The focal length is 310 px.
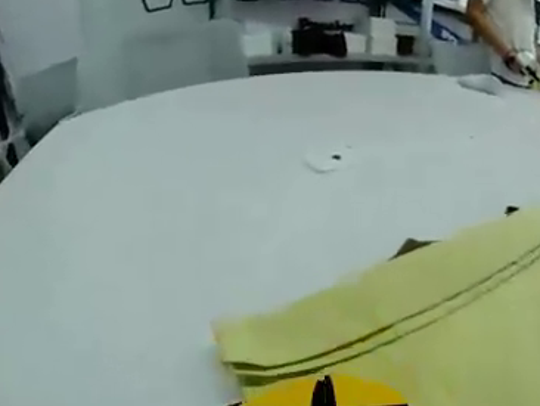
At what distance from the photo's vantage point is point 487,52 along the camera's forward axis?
110.1cm

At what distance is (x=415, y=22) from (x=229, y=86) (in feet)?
8.93

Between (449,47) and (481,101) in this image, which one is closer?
(481,101)

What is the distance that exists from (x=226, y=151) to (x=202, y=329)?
0.23 meters

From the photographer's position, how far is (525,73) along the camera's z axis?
938 millimetres

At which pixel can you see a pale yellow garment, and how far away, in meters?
(505, 327), 0.111 meters

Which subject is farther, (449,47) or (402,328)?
(449,47)

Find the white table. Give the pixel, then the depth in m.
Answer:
(135, 223), 0.233 m

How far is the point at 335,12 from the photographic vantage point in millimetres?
2301

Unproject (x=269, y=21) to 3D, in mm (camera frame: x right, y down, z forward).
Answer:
(-59, -1433, 2186)

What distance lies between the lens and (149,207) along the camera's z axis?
25.3 centimetres

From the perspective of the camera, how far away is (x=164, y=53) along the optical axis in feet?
3.15

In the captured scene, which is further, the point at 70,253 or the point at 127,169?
the point at 127,169

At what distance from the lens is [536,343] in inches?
3.86

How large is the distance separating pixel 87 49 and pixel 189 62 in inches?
57.81

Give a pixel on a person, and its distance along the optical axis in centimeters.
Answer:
(497, 9), 95.9 centimeters

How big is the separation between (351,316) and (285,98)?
1.599 ft

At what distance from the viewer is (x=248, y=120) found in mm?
436

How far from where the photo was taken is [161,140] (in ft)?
1.31

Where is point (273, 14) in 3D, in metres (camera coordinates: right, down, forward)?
(-0.029, -1.497, 2.167)
